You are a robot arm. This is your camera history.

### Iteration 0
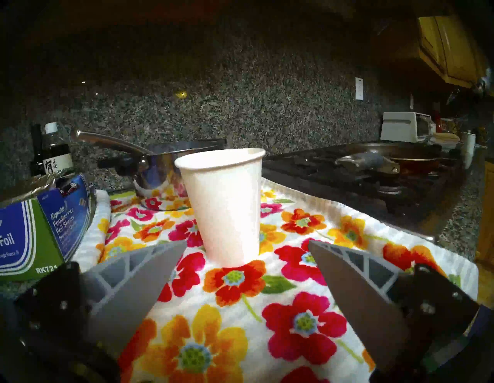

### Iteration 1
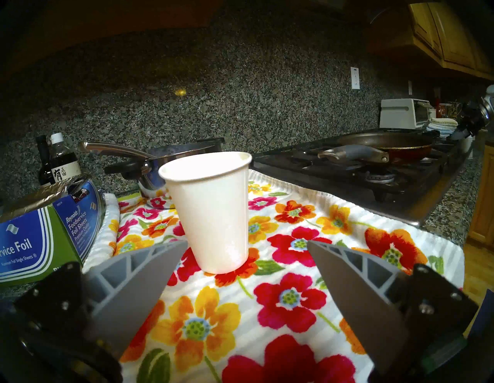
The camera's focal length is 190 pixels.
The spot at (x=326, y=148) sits 59 cm from the camera.
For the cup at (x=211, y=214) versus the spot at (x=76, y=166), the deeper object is the spot at (x=76, y=166).
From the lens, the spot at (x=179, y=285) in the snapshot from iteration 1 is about 17 cm away.
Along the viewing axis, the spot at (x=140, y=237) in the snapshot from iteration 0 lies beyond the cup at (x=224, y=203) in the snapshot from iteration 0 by 10 cm.
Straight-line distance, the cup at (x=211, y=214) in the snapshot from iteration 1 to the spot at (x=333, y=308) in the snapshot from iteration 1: 12 cm.
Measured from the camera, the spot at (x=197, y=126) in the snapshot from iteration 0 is 57 cm away.
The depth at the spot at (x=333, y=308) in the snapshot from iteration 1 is 13 cm.
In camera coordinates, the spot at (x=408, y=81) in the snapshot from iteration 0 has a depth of 111 cm.
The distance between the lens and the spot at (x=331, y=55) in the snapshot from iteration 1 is 76 cm.
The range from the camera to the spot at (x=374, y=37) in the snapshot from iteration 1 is 79 cm.
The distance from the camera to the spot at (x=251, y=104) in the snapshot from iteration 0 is 63 cm.
